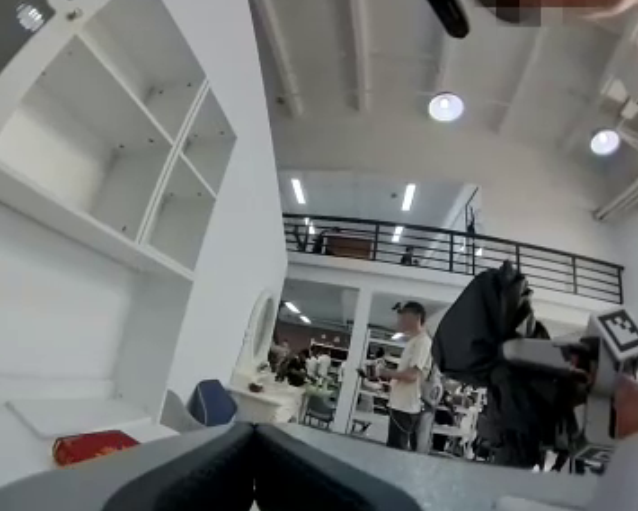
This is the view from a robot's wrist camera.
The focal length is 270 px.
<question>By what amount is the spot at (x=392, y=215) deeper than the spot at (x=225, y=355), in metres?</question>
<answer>around 4.69m</answer>
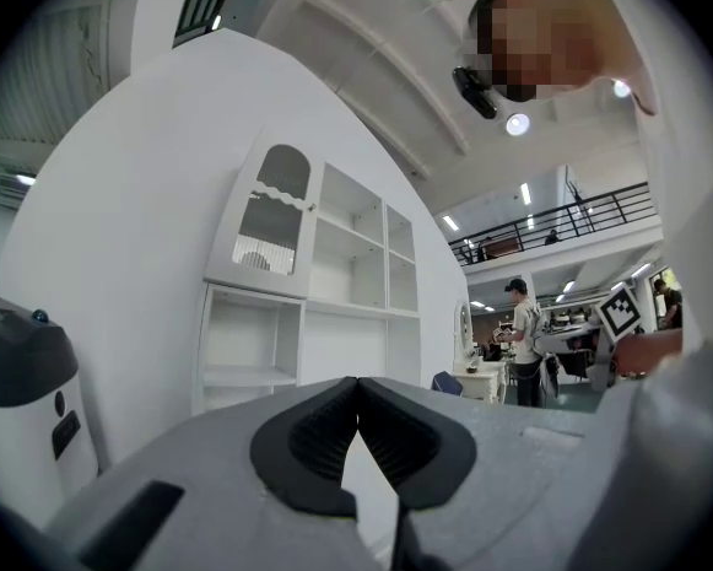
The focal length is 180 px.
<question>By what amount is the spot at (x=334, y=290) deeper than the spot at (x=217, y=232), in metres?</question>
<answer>around 0.54m</answer>
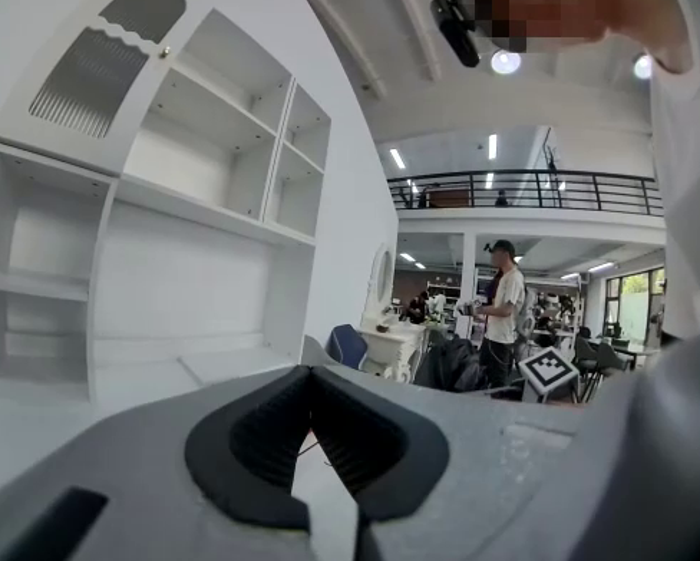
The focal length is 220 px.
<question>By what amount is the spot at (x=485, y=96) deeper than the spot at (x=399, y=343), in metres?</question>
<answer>around 1.92m</answer>
